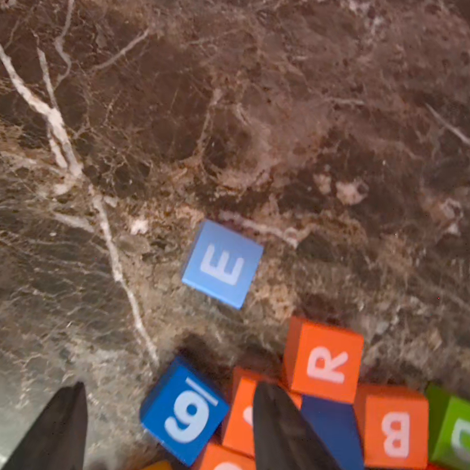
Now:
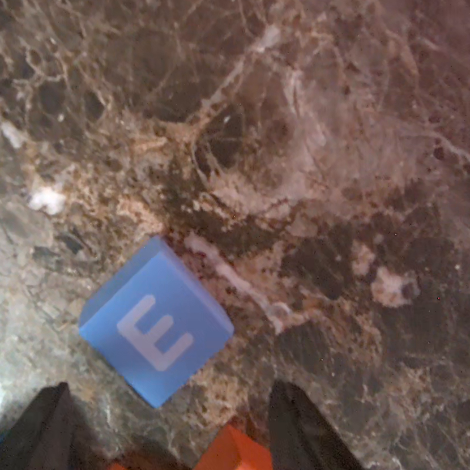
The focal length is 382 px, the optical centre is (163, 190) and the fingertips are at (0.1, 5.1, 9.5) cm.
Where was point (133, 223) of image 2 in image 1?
[187, 219]
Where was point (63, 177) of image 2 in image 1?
[143, 211]
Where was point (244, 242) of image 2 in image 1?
[251, 203]
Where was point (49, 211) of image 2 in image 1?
[142, 232]
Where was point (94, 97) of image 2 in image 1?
[143, 164]
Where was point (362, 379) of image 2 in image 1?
[362, 253]
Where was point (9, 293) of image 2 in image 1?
[138, 285]
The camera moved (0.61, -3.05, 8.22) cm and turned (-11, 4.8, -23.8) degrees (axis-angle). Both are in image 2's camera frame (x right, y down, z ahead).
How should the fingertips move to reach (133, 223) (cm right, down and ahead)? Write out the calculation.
In image 1: (187, 219)
Lens distortion: small
Without the rotation = (187, 219) rotated by (11, -4.8, 23.8) degrees = (157, 148)
Parallax in y = 148 - 223 = -75 px
Pixels from centre = 148 - 190 = -42 px
Depth = (focal length × move down - pixels from centre × move ahead) / parallax = (382 × (-3.05) - (-42) × 8.22) / (-75) = (-1165.1 - (-345.24)) / (-75) = -819.86 / (-75) = 10.9 cm
Right of the camera = (x - centre x) × depth / focal length = (133 - 163) × 10.9 / 382 = -0.9 cm
Down from the camera = (y - centre y) × depth / focal length = (223 - 190) × 10.9 / 382 = 0.9 cm
From the fingertips = (right, down, depth) - fingertips = (-0.9, 0.9, 10.9) - (0.1, 5.1, 9.5) = (-1.0, -4.2, 1.4) cm
Would closing now pinch that exact spot? no
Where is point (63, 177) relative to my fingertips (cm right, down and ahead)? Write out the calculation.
In image 1: (143, 211)
Lens distortion: small
Without the rotation = (143, 211) rotated by (11, -4.8, 23.8) degrees = (119, 122)
Parallax in x = 119 - 63 = 56 px
Pixels from centre = 119 - 163 = -44 px
Depth = (focal length × move right - pixels from centre × move ahead) / parallax = (382 × 0.61 - (-44) × 8.22) / 56 = (233.02 - (-361.68)) / 56 = 594.7 / 56 = 10.6 cm
Right of the camera = (x - centre x) × depth / focal length = (63 - 163) × 10.6 / 382 = -2.8 cm
Down from the camera = (y - centre y) × depth / focal length = (177 - 190) × 10.6 / 382 = -0.4 cm
From the fingertips = (right, down, depth) - fingertips = (-2.8, -0.4, 10.6) - (0.1, 5.1, 9.5) = (-2.9, -5.5, 1.1) cm
Would closing now pinch that exact spot? no
